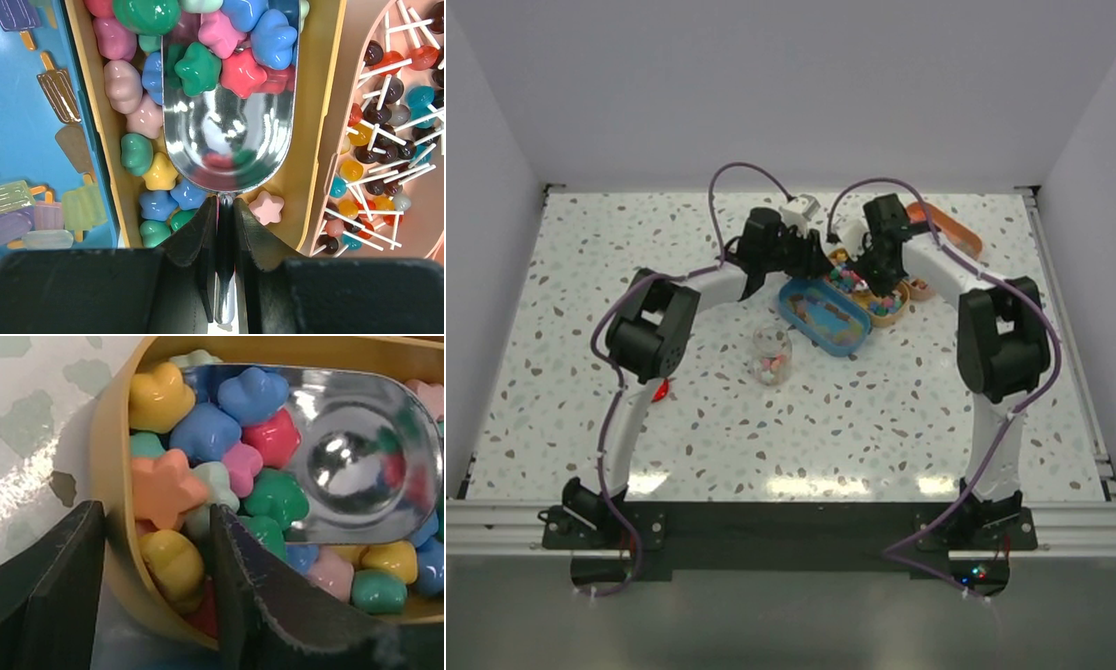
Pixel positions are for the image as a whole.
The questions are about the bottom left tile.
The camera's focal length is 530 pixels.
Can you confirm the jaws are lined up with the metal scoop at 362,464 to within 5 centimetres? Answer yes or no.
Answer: No
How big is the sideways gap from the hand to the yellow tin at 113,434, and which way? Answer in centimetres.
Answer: Left by 1.1 centimetres
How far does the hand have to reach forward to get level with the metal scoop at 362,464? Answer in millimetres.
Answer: 33 millimetres
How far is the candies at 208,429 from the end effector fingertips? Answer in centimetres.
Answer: 3.2 centimetres
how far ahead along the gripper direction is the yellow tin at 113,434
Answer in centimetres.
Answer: 1.4 centimetres
